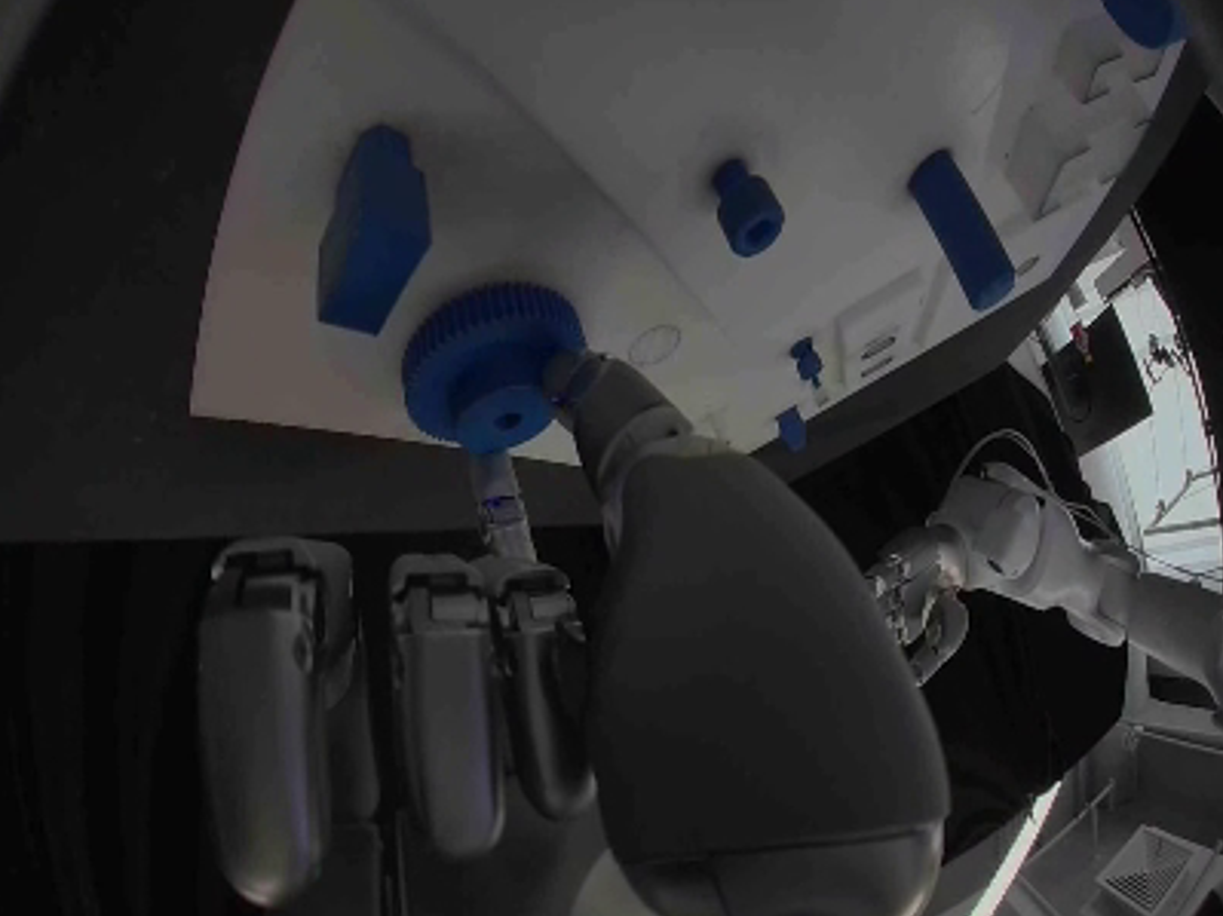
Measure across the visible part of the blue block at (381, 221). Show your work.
Real size ≈ 3.0 cm
Endpoints: (350, 328), (406, 136)
Size in the image = sqrt((406 - 350)^2 + (328 - 136)^2) = 200 px
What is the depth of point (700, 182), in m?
0.079
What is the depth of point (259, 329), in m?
0.078
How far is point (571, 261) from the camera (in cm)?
10.5
